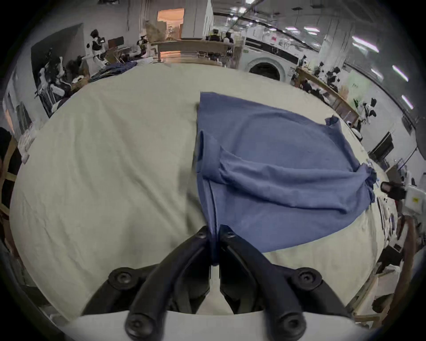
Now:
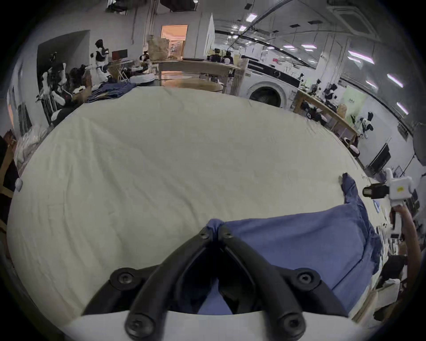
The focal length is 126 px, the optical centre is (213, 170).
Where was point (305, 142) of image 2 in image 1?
[299, 106]
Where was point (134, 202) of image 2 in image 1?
[139, 130]
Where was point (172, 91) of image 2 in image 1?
[173, 65]
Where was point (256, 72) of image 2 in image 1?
[254, 48]
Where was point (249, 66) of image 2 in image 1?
[247, 43]
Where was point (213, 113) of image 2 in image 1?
[210, 78]
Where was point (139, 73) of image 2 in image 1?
[137, 57]
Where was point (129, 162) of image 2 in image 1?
[137, 108]
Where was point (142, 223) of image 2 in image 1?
[145, 142]
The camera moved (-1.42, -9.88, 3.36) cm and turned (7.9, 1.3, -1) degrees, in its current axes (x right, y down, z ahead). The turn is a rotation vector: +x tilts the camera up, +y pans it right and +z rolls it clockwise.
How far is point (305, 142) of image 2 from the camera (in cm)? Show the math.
Same point in image 1: (299, 106)
Lens distortion: too large to triangulate
Depth by eye ≈ 43.6 cm
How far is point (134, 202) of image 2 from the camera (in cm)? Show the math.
Same point in image 1: (139, 130)
Lens distortion: too large to triangulate
Depth by eye ≈ 17.1 cm
